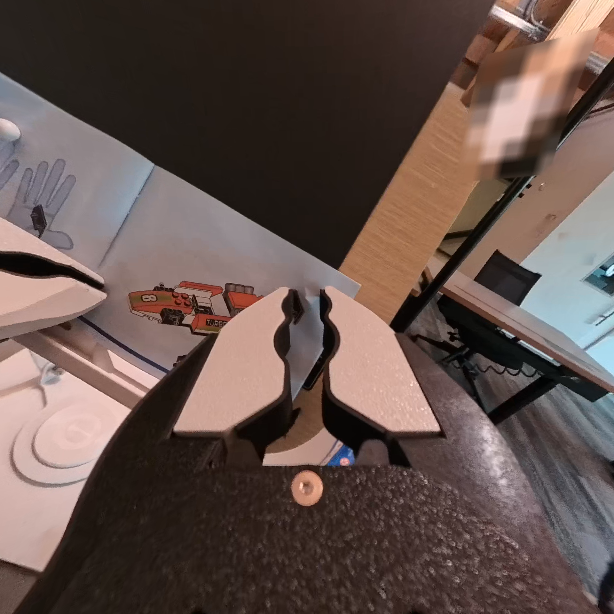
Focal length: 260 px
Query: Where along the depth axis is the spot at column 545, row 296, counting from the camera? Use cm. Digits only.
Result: 382
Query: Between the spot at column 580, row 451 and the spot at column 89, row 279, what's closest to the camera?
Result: spot at column 89, row 279
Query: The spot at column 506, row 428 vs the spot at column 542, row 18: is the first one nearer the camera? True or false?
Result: True
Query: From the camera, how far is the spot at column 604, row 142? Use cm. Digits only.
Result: 336
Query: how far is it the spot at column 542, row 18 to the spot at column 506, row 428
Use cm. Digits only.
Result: 386
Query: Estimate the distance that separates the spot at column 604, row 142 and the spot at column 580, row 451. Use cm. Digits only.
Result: 389
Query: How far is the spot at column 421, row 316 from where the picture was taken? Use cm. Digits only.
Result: 305
